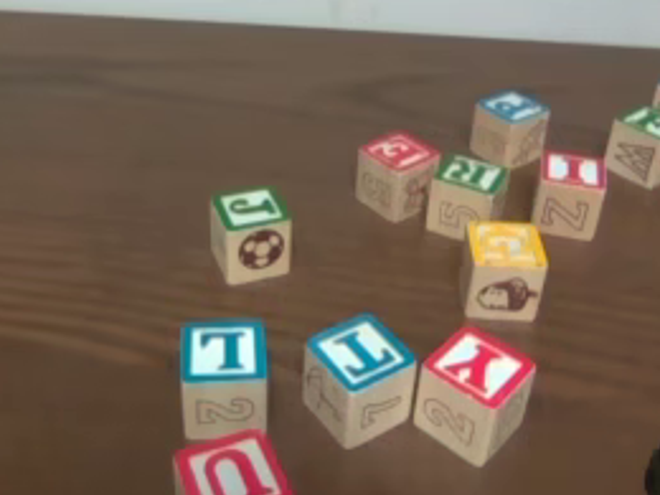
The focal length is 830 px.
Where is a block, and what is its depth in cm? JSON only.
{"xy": [475, 389], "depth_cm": 28.0}
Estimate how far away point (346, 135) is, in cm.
48.3
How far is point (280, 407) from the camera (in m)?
0.31
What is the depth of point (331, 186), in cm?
43.9
